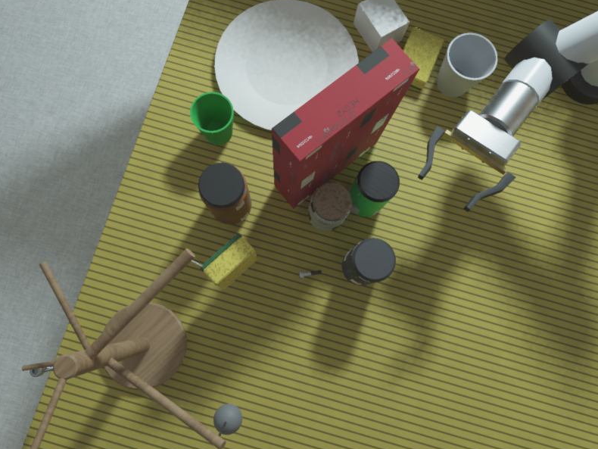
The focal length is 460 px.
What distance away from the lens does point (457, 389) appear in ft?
2.51

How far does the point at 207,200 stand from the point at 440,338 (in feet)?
1.49

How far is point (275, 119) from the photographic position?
82.4cm

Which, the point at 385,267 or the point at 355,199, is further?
the point at 355,199

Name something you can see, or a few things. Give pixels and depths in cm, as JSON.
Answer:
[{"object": "plate", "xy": [281, 58], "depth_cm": 85.4}, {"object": "box", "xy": [380, 21], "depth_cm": 81.4}, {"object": "jar", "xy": [329, 207], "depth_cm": 70.6}, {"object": "can", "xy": [369, 262], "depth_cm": 67.4}]

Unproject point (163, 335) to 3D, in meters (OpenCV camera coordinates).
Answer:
(-0.222, 0.181, 0.748)

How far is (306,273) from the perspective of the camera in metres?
0.78

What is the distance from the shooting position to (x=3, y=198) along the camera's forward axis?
5.042 ft

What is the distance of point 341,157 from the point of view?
704 mm

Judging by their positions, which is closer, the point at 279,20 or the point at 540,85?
the point at 540,85

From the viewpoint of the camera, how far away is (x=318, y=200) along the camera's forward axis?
2.319 ft

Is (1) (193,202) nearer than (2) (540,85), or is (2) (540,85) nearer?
(2) (540,85)

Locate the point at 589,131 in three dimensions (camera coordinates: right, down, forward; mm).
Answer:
(545, -175, 857)

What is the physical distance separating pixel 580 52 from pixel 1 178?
167.5 centimetres

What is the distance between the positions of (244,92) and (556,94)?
590mm

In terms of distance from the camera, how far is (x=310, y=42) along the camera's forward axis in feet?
2.83

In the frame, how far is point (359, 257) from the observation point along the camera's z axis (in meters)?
0.67

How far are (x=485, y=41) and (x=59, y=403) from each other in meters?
0.93
